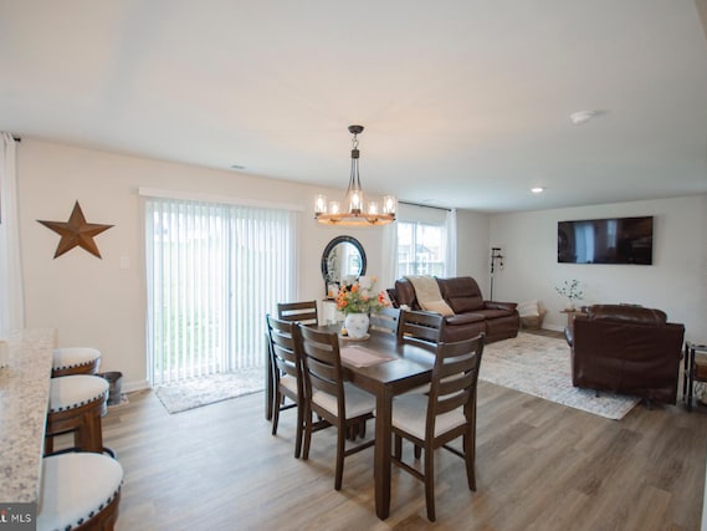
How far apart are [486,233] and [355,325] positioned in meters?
6.24

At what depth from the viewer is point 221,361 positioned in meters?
4.22

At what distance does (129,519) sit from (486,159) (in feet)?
13.0

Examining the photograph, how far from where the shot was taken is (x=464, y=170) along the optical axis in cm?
407

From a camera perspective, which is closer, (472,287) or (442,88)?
(442,88)

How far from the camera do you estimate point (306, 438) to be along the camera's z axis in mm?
2448

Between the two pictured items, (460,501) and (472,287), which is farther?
(472,287)

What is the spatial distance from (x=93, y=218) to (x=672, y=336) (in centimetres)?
553

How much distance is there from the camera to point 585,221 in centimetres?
657

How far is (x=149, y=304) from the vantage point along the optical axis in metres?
3.69

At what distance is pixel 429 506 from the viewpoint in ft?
6.35

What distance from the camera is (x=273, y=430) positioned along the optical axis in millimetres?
2820

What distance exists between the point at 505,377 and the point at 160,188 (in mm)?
4469

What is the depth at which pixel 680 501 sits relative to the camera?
212 cm

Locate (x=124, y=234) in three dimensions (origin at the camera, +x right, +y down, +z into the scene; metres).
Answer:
(-2.34, -0.32, 3.54)

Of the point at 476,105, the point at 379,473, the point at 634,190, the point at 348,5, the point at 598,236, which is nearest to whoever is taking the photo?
the point at 348,5

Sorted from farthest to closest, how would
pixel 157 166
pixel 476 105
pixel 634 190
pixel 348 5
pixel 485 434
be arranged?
pixel 634 190 > pixel 157 166 > pixel 485 434 > pixel 476 105 > pixel 348 5

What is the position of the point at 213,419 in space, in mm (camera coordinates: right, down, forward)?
(-1231, 1348, 3044)

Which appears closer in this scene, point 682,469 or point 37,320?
point 682,469

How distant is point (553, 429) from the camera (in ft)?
9.82

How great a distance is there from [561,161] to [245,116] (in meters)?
3.12

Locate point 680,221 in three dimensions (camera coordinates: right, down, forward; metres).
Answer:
(5.23, -0.70, 5.71)

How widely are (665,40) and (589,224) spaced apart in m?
5.74
